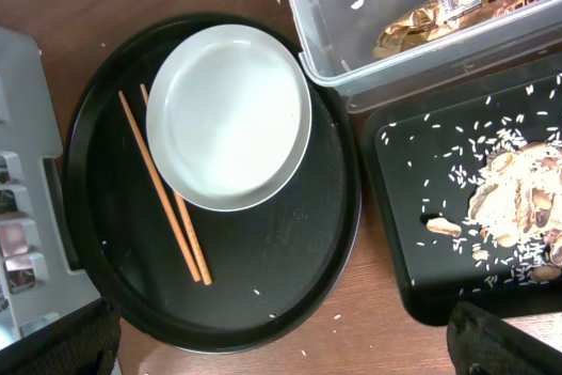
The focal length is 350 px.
Q: Lateral shift needed to align the end effector with the chopstick at (x=201, y=261)? Measure in inches. Tell me briefly.
A: That's 4 in left.
Q: You're trying to reach the black rectangular tray at (x=437, y=272). Move left or right? Tell me briefly.
A: Right for the black rectangular tray at (x=437, y=272).
Q: Estimate the straight-line distance from the gripper tips to the round black tray at (x=276, y=246). Measure in inches. Tell me briefly.
A: Looks like 11 in.
